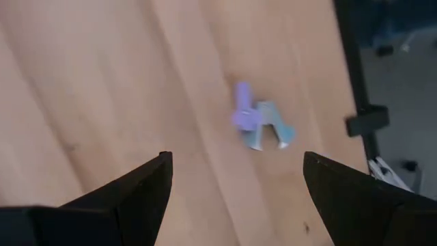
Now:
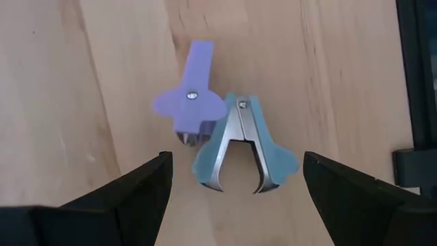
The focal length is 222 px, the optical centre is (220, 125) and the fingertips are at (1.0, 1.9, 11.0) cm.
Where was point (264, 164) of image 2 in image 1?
[279, 134]
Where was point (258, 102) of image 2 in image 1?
[272, 103]
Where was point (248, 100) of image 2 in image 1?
[267, 104]
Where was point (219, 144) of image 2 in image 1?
[257, 128]
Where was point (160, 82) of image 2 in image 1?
[221, 100]
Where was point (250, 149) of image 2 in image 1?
[268, 127]
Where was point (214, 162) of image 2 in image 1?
[256, 137]
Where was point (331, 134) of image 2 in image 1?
[311, 114]
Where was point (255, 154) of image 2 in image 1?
[273, 129]
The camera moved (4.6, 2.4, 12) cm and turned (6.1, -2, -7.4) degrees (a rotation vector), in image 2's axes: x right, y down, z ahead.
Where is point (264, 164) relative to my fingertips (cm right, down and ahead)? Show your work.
Same point in image 1: (279, 134)
Lens distortion: small
With the camera's turn undone = (279, 134) rotated by (-6.1, 2, 7.4) degrees = (285, 166)
Parallax in x = 285 − 264 = 21 px
Pixels from centre = 285 − 220 = 65 px
Depth = (focal length × move right − pixels from centre × move ahead) / parallax = (222 × 4.6 − 65 × 12) / 21 = (1021.2 − 780) / 21 = 241.2 / 21 = 11.5 cm
Right of the camera = (x − centre x) × depth / focal length = (264 − 220) × 11.5 / 222 = 2.3 cm
Down from the camera = (y − centre y) × depth / focal length = (164 − 125) × 11.5 / 222 = 2.0 cm
Offset = (right, down, depth) − fingertips = (2.3, 2.0, 11.5) − (1.0, 1.9, 11.0) = (1.3, 0.1, 0.5) cm
Between the fingers? yes
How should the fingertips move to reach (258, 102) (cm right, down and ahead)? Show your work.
Same point in image 1: (272, 103)
Lens distortion: small
With the camera's turn undone = (272, 103) rotated by (-6.1, 2, 7.4) degrees = (281, 134)
Parallax in y = 134 − 102 = 32 px
Pixels from centre = 134 − 125 = 9 px
Depth = (focal length × move down − pixels from centre × move ahead) / parallax = (222 × 2.4 − 9 × 12) / 32 = (532.8 − 108) / 32 = 424.8 / 32 = 13.3 cm
Right of the camera = (x − centre x) × depth / focal length = (258 − 220) × 13.3 / 222 = 2.3 cm
Down from the camera = (y − centre y) × depth / focal length = (102 − 125) × 13.3 / 222 = -1.4 cm
Offset = (right, down, depth) − fingertips = (2.3, -1.4, 13.3) − (1.0, 1.9, 11.0) = (1.3, -3.3, 2.3) cm
Between the fingers? no
